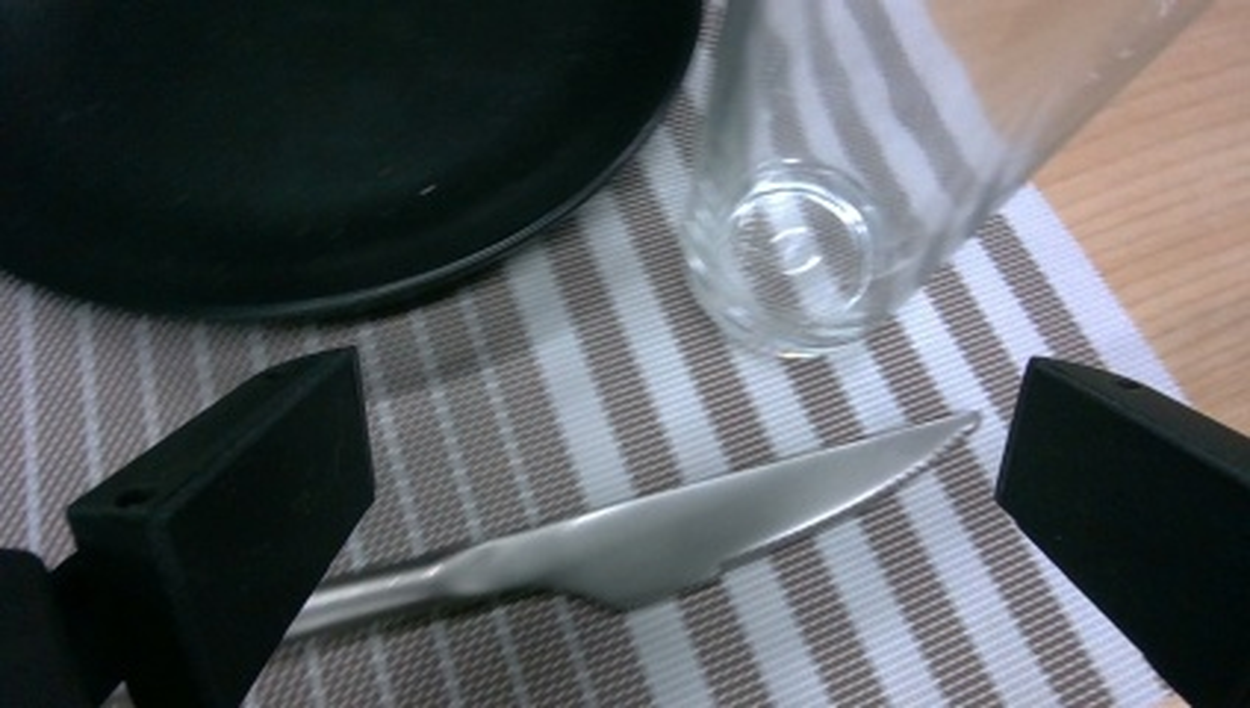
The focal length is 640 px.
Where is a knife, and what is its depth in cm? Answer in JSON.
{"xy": [650, 547], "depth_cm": 13.8}
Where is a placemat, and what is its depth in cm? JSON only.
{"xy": [567, 399], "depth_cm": 15.3}
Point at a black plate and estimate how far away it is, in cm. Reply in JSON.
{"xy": [278, 157], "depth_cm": 16.7}
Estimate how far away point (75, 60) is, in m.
0.17
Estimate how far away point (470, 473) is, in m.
0.15
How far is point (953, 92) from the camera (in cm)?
19.5
